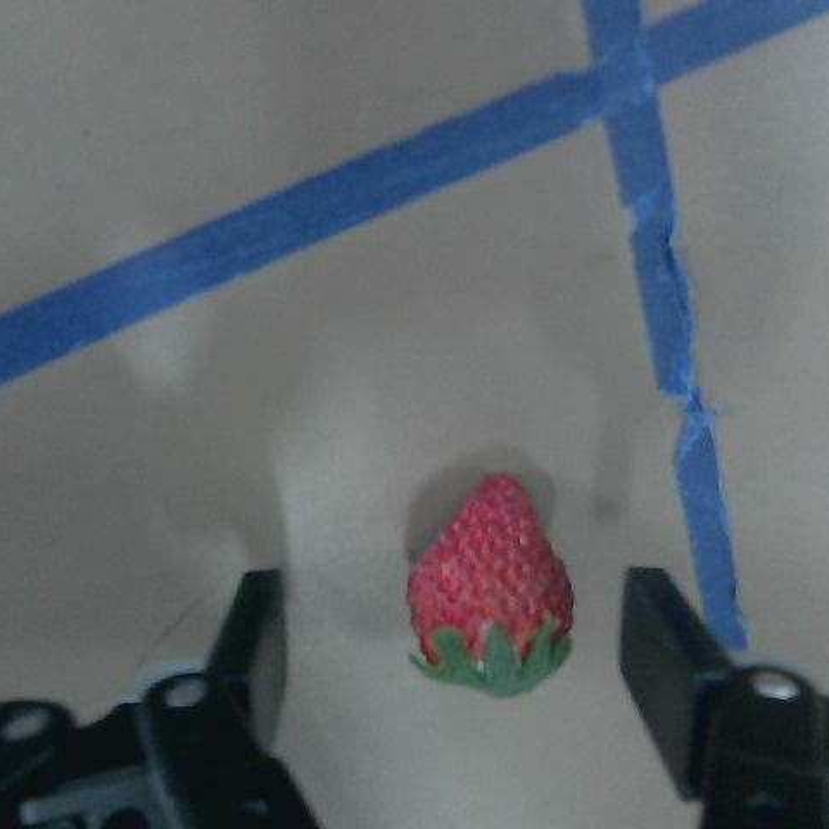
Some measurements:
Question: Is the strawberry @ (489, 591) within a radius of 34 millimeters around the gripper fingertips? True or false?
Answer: True.

